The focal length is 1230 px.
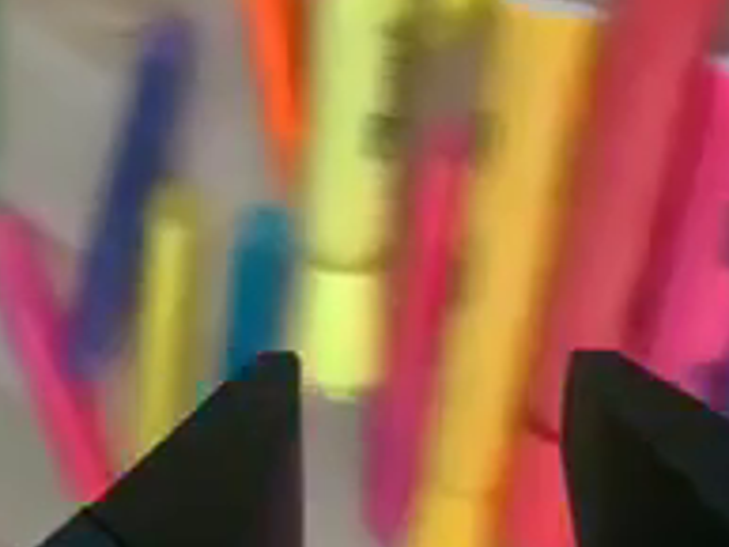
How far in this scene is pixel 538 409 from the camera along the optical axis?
0.22m

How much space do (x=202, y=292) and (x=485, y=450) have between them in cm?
7.3

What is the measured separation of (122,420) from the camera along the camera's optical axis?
285 mm

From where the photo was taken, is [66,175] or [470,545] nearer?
[470,545]

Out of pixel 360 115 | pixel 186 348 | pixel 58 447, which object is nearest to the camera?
pixel 360 115

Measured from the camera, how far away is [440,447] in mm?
230

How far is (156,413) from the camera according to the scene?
0.901 feet

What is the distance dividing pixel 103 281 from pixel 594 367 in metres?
0.18

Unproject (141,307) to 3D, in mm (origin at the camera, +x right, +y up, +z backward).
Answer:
(-49, -7, -270)

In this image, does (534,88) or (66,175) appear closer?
(534,88)

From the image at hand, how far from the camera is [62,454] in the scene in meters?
0.29

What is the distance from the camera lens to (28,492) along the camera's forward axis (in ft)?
1.02

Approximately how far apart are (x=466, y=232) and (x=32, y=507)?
0.15 metres

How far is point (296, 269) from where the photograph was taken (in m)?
0.25

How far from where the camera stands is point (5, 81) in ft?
0.90

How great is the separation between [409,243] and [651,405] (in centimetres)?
13.1

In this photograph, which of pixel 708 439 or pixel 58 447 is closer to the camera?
pixel 708 439

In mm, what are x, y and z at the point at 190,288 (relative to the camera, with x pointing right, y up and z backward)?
(-37, -3, -263)

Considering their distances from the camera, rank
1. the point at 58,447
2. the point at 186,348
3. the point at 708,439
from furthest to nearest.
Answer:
the point at 58,447
the point at 186,348
the point at 708,439

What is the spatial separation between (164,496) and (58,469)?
236mm

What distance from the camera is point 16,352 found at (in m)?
0.30

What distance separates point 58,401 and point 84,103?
0.07 meters

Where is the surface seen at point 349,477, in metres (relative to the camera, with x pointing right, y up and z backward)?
(-0.003, -0.042, -0.261)
